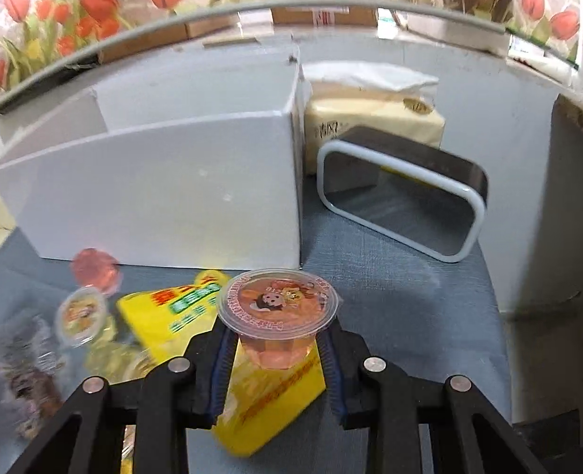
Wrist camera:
Is point (477, 293) in excess of 30 cm from the lens?
no
Is point (415, 248) in excess of 10 cm from the lens?
yes
Is point (348, 374) in excess of 12 cm from the lens?
no
